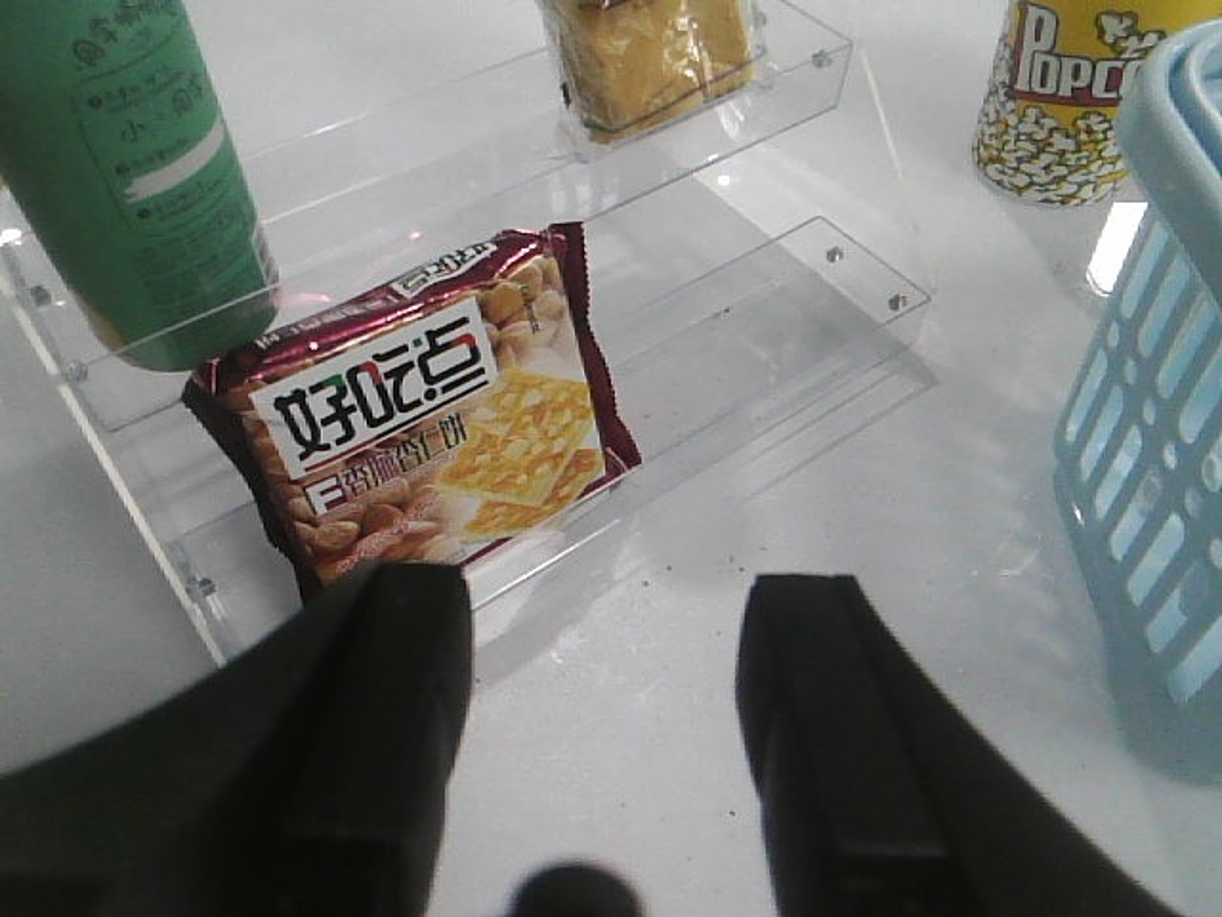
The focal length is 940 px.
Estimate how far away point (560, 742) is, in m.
0.343
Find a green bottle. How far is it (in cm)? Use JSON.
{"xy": [121, 167], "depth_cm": 26.5}
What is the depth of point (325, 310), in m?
0.318
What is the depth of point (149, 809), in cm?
7.0
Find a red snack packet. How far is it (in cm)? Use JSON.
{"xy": [426, 419], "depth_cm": 32.5}
